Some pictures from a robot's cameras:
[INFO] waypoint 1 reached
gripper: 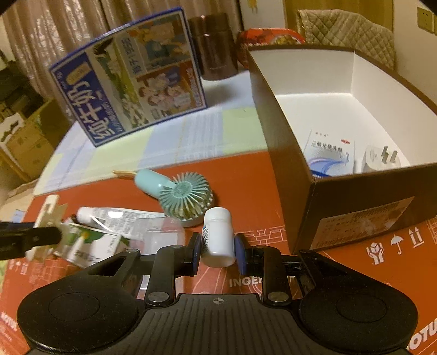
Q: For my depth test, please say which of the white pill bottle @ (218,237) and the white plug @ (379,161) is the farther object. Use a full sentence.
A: Given the white pill bottle @ (218,237) and the white plug @ (379,161), the farther one from the lens is the white plug.
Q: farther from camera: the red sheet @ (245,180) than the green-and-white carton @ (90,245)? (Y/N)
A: Y
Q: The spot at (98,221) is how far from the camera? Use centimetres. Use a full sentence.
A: The camera sees the spot at (98,221) at a depth of 24.7 cm.
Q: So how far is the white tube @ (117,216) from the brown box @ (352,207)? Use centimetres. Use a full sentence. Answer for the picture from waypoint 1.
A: The direct distance between the white tube @ (117,216) and the brown box @ (352,207) works out to 26.9 cm.
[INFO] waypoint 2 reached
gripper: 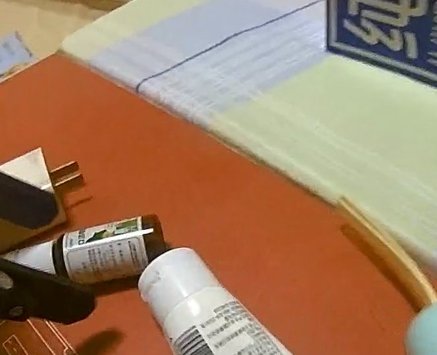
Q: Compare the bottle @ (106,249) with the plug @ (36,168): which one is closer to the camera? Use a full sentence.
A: Depth-wise, of the bottle @ (106,249) and the plug @ (36,168), the nearer is the bottle.
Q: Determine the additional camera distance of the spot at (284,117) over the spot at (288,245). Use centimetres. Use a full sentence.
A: The distance from the camera to the spot at (284,117) minus the distance to the spot at (288,245) comes out to 6.6 cm.
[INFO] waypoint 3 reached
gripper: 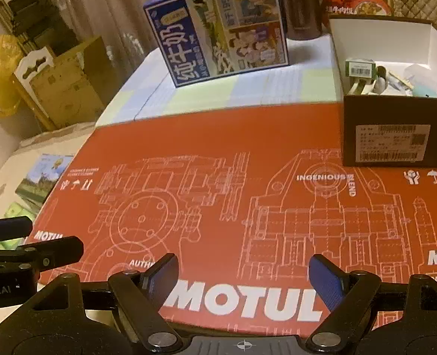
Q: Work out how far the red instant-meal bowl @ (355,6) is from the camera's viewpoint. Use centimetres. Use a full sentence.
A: From the viewpoint of this photo, the red instant-meal bowl @ (355,6) is 58.0 cm away.
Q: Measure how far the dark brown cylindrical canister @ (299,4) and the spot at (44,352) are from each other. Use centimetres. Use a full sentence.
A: The spot at (44,352) lies at a distance from the dark brown cylindrical canister @ (299,4) of about 79.0 cm.
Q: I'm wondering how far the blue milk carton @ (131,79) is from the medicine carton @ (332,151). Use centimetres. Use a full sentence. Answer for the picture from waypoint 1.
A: Going straight from the medicine carton @ (332,151) to the blue milk carton @ (131,79) covers 35.3 cm.
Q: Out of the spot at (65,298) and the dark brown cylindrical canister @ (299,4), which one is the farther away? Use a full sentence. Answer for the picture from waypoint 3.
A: Between the spot at (65,298) and the dark brown cylindrical canister @ (299,4), the greater distance from the camera belongs to the dark brown cylindrical canister @ (299,4).
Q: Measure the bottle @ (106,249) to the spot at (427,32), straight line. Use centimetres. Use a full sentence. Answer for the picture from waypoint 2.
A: Taking depth into account, the bottle @ (106,249) and the spot at (427,32) are 21.8 cm apart.
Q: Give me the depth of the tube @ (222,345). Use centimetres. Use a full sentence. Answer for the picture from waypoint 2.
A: Looking through the camera, the tube @ (222,345) is about 15.9 cm away.
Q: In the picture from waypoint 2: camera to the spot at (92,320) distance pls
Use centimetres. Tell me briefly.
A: The depth of the spot at (92,320) is 19.7 cm.
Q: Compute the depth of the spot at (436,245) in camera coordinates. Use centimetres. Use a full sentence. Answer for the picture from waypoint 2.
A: Relative to the camera, the spot at (436,245) sits at a depth of 20.2 cm.
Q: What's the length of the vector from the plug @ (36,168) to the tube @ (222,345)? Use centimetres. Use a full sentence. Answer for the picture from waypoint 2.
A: The real-world distance between the plug @ (36,168) and the tube @ (222,345) is approximately 13.8 cm.
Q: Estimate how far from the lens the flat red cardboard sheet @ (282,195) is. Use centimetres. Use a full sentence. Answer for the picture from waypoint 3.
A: The distance between the lens and the flat red cardboard sheet @ (282,195) is 36.2 cm.
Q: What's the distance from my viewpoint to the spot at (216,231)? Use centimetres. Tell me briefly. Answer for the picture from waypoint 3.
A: The depth at the spot at (216,231) is 35.3 cm.
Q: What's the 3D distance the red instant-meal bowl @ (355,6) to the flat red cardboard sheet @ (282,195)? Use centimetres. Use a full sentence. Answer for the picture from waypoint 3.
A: In the real scene, the red instant-meal bowl @ (355,6) and the flat red cardboard sheet @ (282,195) are separated by 59.6 cm, point to point.
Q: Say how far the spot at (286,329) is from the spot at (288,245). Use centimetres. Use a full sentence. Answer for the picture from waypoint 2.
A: In the real scene, the spot at (286,329) and the spot at (288,245) are separated by 4.3 cm, point to point.
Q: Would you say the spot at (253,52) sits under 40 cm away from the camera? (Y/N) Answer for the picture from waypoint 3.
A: N
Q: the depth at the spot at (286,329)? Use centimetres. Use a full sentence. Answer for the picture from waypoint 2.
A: Along the camera's viewing axis, the spot at (286,329) is 18.3 cm out.
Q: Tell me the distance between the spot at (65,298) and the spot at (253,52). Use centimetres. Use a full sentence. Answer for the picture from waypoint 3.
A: The spot at (65,298) and the spot at (253,52) sit about 60.5 cm from each other.
